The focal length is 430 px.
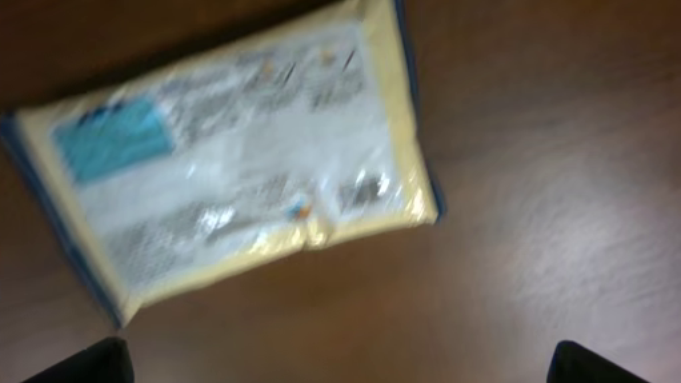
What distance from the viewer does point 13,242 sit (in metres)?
0.283

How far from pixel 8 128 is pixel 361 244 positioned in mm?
219

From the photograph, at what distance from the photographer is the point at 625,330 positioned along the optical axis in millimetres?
324

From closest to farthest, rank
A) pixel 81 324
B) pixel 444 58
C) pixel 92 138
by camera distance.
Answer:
pixel 92 138, pixel 444 58, pixel 81 324

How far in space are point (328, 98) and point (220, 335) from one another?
192 millimetres

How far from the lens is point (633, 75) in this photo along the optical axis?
265 mm

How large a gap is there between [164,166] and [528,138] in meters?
0.220

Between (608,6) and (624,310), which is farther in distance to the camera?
(624,310)

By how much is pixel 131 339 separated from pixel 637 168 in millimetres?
370

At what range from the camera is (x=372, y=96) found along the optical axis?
23.6 centimetres

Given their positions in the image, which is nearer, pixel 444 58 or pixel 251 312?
pixel 444 58

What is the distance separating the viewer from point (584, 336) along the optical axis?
325 mm

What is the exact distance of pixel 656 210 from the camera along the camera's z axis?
293mm

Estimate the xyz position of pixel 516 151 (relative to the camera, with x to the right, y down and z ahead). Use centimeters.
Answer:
(11.2, -2.5, 27.7)

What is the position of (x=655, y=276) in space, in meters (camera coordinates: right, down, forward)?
(0.228, 0.062, 0.310)

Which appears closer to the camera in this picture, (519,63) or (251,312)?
(519,63)

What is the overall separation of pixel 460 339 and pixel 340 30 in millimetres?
234

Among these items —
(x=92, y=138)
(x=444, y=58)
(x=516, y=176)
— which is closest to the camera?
(x=92, y=138)

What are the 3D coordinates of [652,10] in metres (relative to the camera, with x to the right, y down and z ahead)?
(0.182, -0.106, 0.254)

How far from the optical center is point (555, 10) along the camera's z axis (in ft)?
0.826

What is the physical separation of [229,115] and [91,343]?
8.23 inches

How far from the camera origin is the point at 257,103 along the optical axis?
0.766ft

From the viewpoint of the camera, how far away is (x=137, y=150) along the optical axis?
0.236 meters
